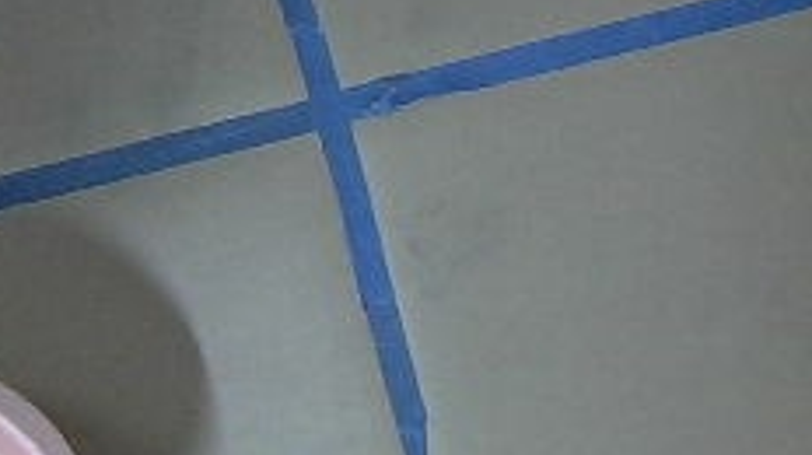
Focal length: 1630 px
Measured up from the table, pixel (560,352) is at 0.0 centimetres.
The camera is 47.6 centimetres above the table.
